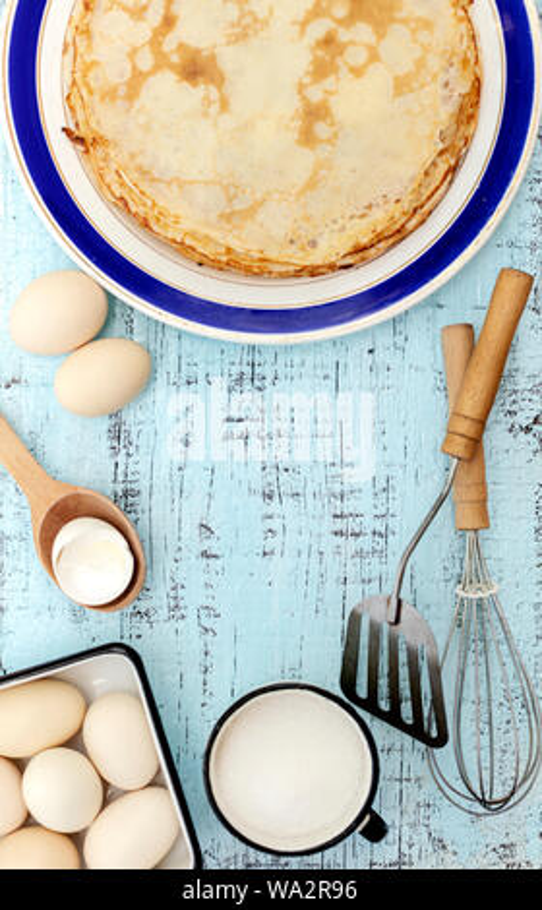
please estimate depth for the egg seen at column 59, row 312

74.6cm

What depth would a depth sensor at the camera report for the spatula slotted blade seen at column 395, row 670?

75.8cm

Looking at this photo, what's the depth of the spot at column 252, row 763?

74.4cm

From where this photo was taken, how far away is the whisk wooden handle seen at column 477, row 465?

75.6cm

